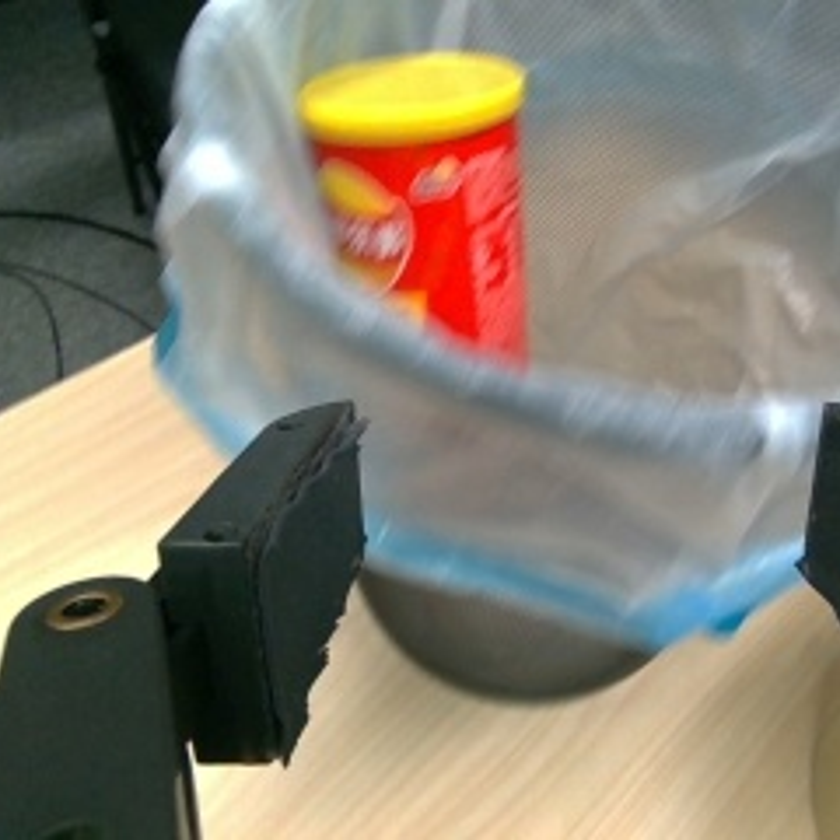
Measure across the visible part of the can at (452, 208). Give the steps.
Actual span ≈ 6.7 cm
Opposite edges: (332, 210), (521, 207)
Span in the image = √((521 − 332)² + (210 − 207)²) = 189 px
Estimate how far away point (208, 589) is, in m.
0.068
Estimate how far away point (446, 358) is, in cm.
15.6
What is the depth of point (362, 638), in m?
0.385
